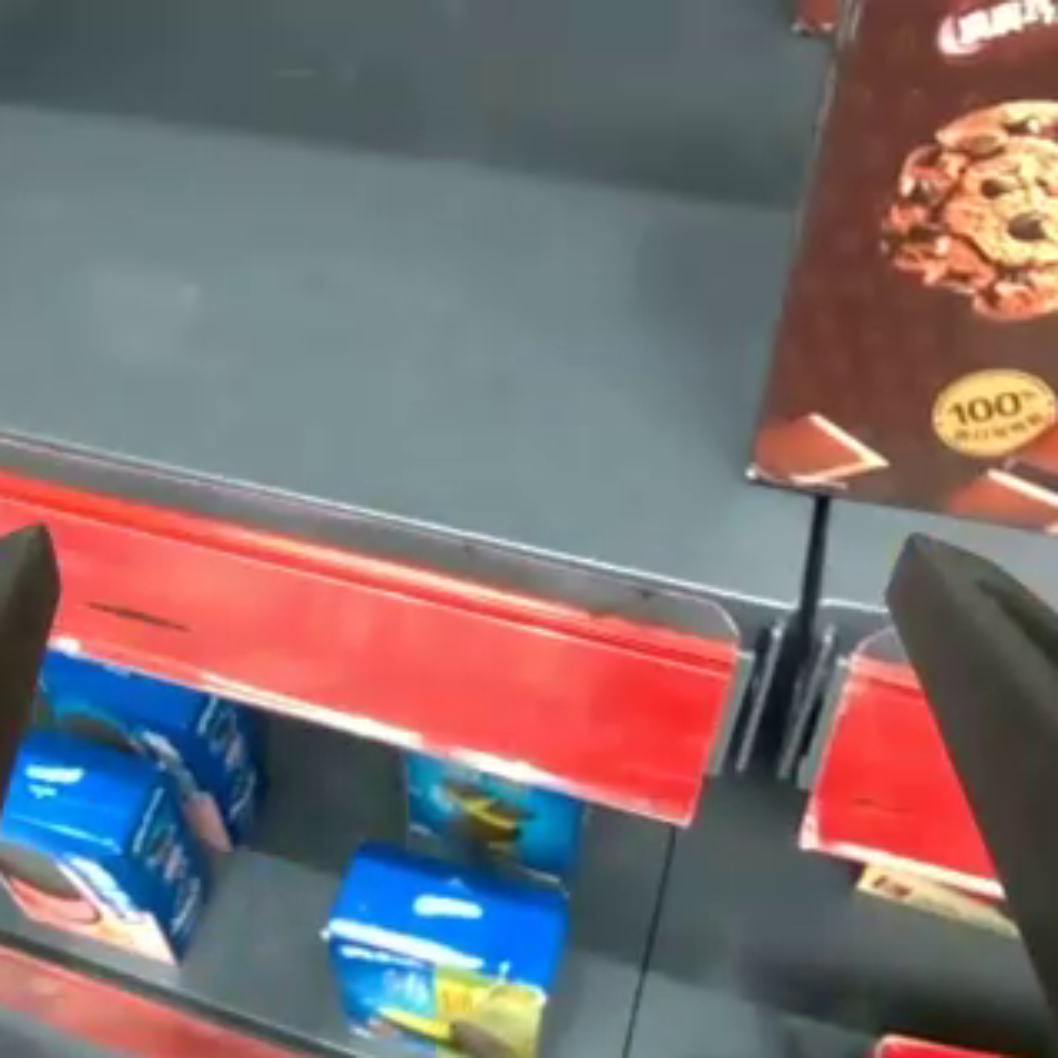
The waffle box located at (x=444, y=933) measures 0.10 m across.
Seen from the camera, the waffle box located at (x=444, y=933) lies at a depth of 0.46 m.
